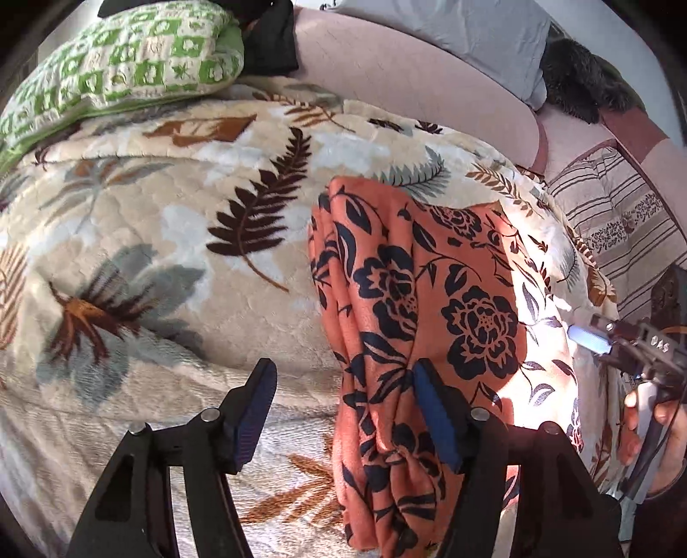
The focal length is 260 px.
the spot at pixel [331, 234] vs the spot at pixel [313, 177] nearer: the spot at pixel [331, 234]
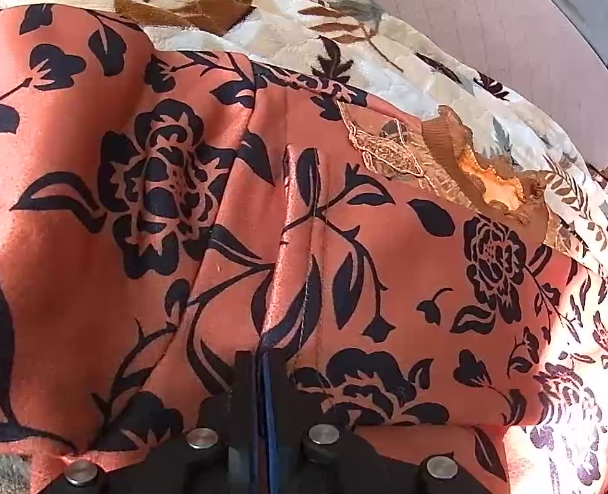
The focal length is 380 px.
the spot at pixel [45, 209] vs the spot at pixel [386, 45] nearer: the spot at pixel [45, 209]
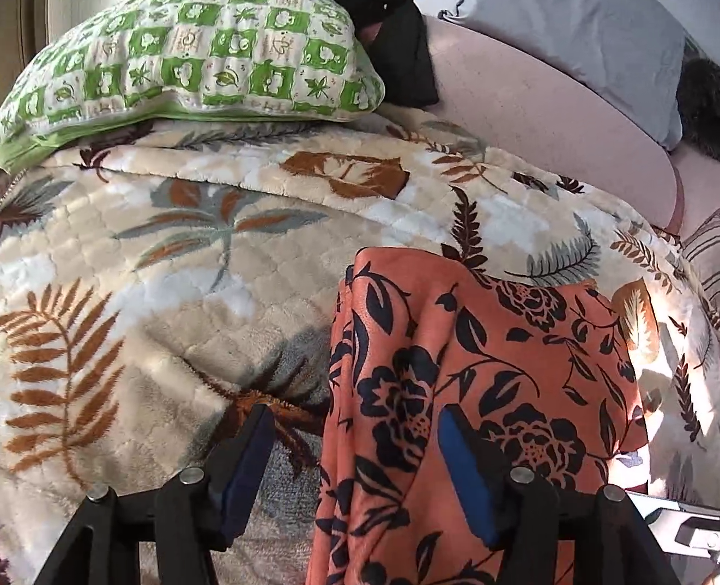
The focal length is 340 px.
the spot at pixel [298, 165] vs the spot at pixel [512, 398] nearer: the spot at pixel [512, 398]
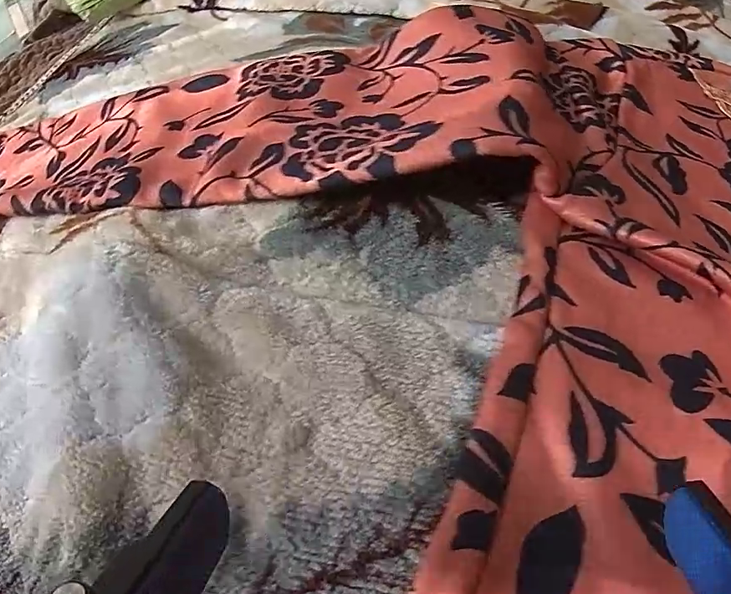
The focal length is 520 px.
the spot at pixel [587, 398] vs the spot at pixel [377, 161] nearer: the spot at pixel [587, 398]
